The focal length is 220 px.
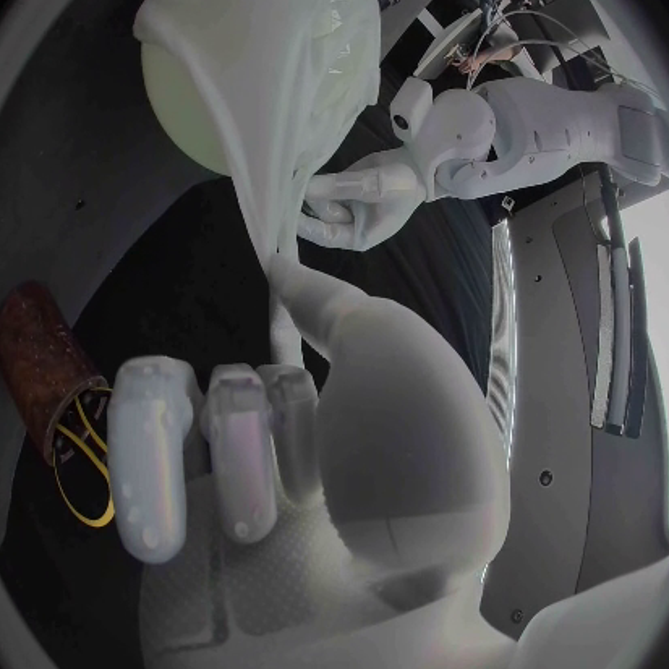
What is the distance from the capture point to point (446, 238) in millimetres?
1343

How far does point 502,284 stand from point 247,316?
2170mm

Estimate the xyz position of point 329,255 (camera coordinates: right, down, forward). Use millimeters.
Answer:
(-17, -229, 767)

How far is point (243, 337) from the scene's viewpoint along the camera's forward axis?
0.54 metres

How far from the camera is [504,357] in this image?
4.406ft

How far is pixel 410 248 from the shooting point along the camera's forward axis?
42.26 inches

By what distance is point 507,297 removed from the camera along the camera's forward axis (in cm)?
159.4

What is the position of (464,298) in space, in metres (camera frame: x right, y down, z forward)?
(0.865, -0.195, 1.306)

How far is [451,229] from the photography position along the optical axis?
143.2cm

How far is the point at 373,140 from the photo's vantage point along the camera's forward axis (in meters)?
1.14

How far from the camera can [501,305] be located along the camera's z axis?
5.178 feet

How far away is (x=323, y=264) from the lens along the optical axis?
29.32 inches

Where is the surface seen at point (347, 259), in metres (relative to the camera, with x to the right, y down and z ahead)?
(0.050, -0.228, 0.815)

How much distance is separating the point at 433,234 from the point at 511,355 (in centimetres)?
94.2

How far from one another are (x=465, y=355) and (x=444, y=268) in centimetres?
44.8
